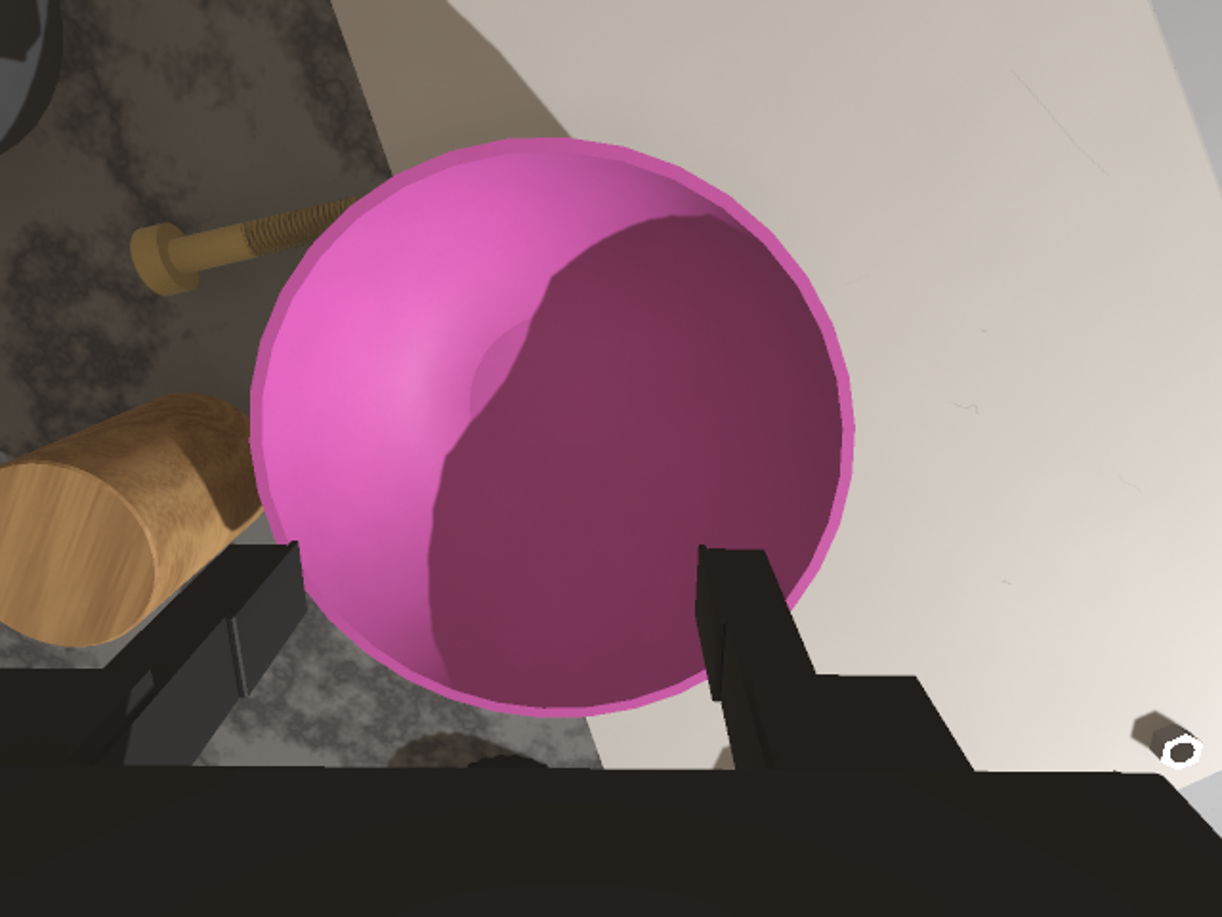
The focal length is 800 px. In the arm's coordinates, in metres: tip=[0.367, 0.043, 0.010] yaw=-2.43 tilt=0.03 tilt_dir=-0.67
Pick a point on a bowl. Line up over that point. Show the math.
Bowl: at (547, 421)
Spot straight below the gripper: (546, 421)
Error right in the image ≈ 0.000 m
Error up in the image ≈ 0.000 m
Image right, in the arm's axes = (cos(yaw), sin(yaw)) = (cos(-2.43), sin(-2.43)) = (-0.757, -0.653)
Image up, in the arm's axes = (-sin(yaw), cos(yaw)) = (0.653, -0.757)
Move = error right × image right + error up × image up = 0.000 × (-0.757, -0.653) + 0.000 × (0.653, -0.757) = (0.000, 0.000) m
Goal = tip + move = (0.367, 0.043) + (0.000, 0.000) = (0.367, 0.043) m
Distance to move = √(0.000² + 0.000²) = 0.000 m
Lined up already (within 0.02 m)? 0.000 < 0.02, so yes
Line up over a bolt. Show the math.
Bolt: at (186, 256)
Spot straight below the gripper: (546, 421)
Error right in the image ≈ -0.099 m
Error up in the image ≈ 0.048 m
Image right, in the arm's axes = (cos(yaw), sin(yaw)) = (cos(-2.43), sin(-2.43)) = (-0.757, -0.653)
Image up, in the arm's axes = (-sin(yaw), cos(yaw)) = (0.653, -0.757)
Move = error right × image right + error up × image up = -0.099 × (-0.757, -0.653) + 0.048 × (0.653, -0.757) = (0.106, 0.028) m
Goal = tip + move = (0.367, 0.043) + (0.106, 0.028) = (0.473, 0.071) m
Distance to move = √(0.106² + 0.028²) = 0.110 m
Lined up already (within 0.02 m)? 0.110 ≥ 0.02, so no
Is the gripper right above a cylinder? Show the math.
Cylinder: at (121, 516)
Spot straight below the gripper: (546, 421)
Error right in the image ≈ -0.094 m
Error up in the image ≈ -0.006 m
Image right, in the arm's axes = (cos(yaw), sin(yaw)) = (cos(-2.43), sin(-2.43)) = (-0.757, -0.653)
Image up, in the arm's axes = (-sin(yaw), cos(yaw)) = (0.653, -0.757)
Move = error right × image right + error up × image up = -0.094 × (-0.757, -0.653) + (-0.006) × (0.653, -0.757) = (0.067, 0.066) m
Goal = tip + move = (0.367, 0.043) + (0.067, 0.066) = (0.434, 0.109) m
Distance to move = √(0.067² + 0.066²) = 0.094 m
Lined up (within 0.02 m)? 0.094 ≥ 0.02, so no
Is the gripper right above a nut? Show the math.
Nut: at (1179, 753)
Spot straight below the gripper: (546, 421)
Error right in the image ≈ 0.222 m
Error up in the image ≈ -0.119 m
Image right, in the arm's axes = (cos(yaw), sin(yaw)) = (cos(-2.43), sin(-2.43)) = (-0.757, -0.653)
Image up, in the arm's axes = (-sin(yaw), cos(yaw)) = (0.653, -0.757)
Move = error right × image right + error up × image up = 0.222 × (-0.757, -0.653) + (-0.119) × (0.653, -0.757) = (-0.246, -0.055) m
Goal = tip + move = (0.367, 0.043) + (-0.246, -0.055) = (0.121, -0.012) m
Distance to move = √((-0.246)² + (-0.055)²) = 0.252 m
Lined up (within 0.02 m)? 0.252 ≥ 0.02, so no
